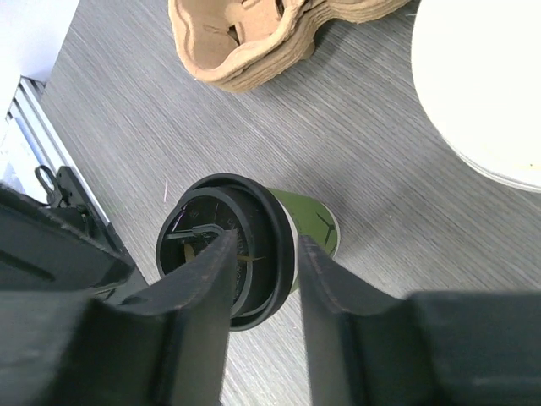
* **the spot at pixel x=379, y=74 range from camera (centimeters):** 24.9
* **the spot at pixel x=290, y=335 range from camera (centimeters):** 29.0
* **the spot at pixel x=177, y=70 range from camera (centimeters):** 36.2
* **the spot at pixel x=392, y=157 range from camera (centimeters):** 24.4
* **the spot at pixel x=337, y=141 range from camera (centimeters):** 26.6
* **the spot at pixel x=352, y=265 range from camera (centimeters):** 26.1
